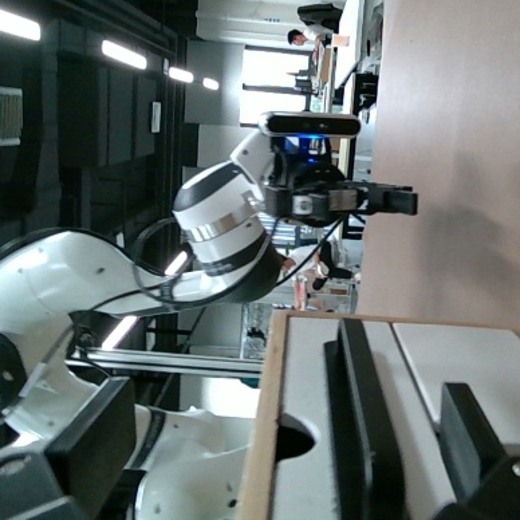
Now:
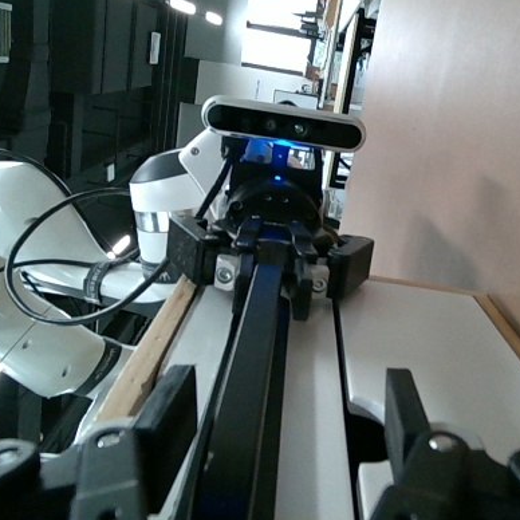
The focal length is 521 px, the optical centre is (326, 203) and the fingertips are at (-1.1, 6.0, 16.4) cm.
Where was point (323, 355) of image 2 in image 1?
[399, 377]
